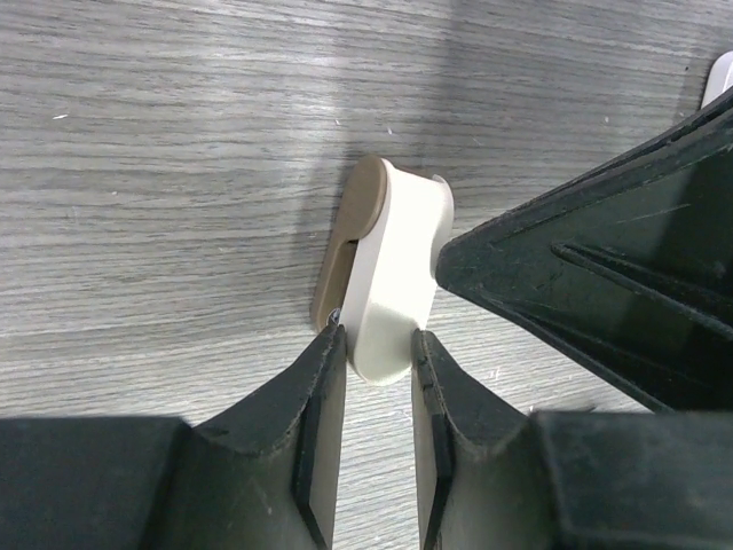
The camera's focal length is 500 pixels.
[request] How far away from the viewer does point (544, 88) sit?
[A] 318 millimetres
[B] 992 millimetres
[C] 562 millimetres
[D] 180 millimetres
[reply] D
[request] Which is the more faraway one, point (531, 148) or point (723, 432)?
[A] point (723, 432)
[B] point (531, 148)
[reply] B
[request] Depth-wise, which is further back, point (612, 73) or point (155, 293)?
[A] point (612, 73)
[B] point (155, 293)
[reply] A
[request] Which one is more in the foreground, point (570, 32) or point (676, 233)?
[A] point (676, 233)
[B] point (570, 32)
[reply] A
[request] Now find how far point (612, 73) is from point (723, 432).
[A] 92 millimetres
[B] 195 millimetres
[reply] B
